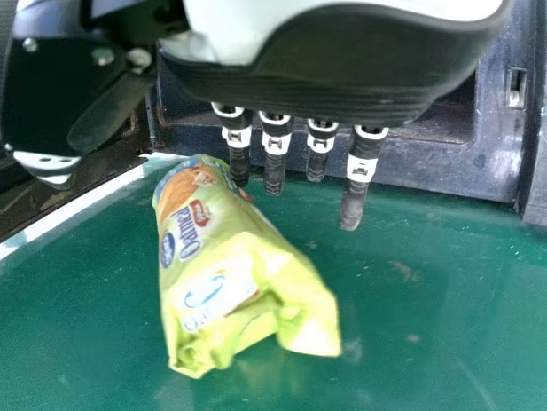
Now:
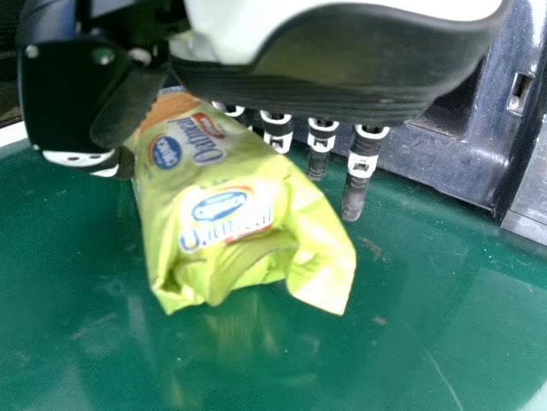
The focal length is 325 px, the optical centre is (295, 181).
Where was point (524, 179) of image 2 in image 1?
[535, 173]
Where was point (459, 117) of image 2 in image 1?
[465, 125]
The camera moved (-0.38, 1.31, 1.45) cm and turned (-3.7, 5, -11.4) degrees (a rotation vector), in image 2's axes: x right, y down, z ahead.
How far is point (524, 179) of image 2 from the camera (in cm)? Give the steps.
Same point in image 1: (535, 173)
Lens distortion: too large to triangulate
Depth ~ 16.9 cm
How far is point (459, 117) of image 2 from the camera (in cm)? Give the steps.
Same point in image 1: (465, 125)
Lens distortion: too large to triangulate
Depth ~ 20.6 cm
